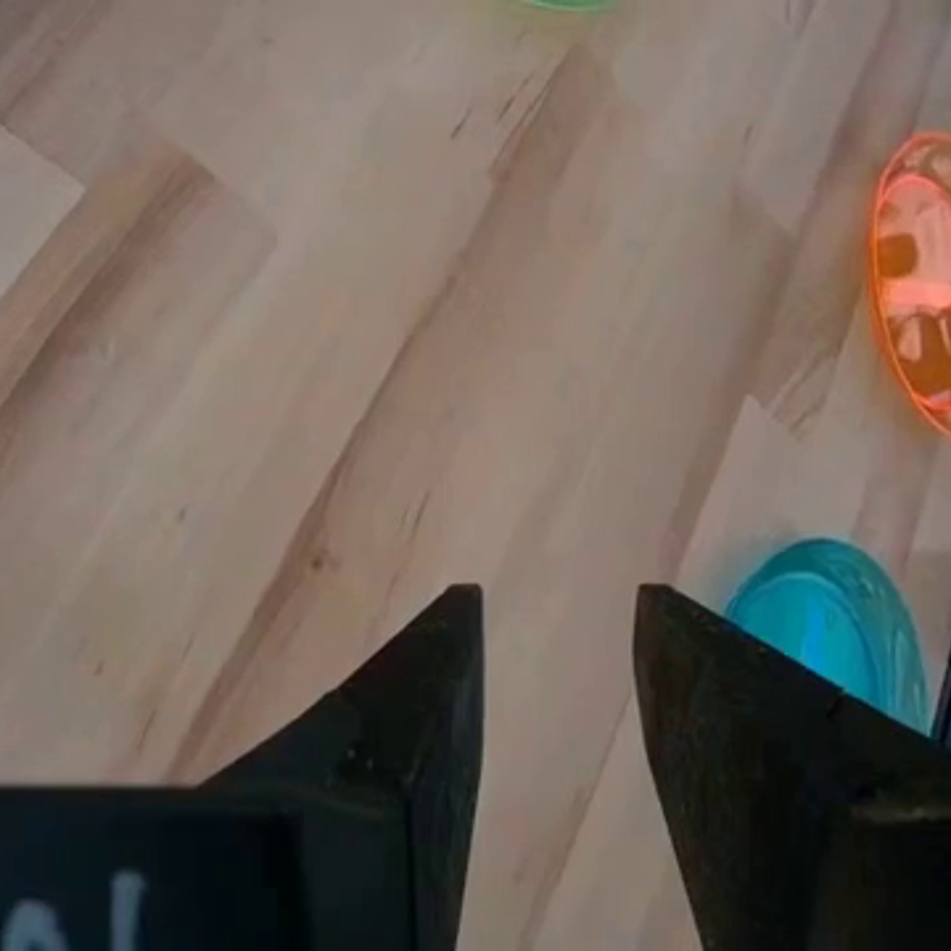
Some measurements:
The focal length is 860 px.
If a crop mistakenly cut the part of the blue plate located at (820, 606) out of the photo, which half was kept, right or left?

left

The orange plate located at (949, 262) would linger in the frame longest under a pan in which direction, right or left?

right

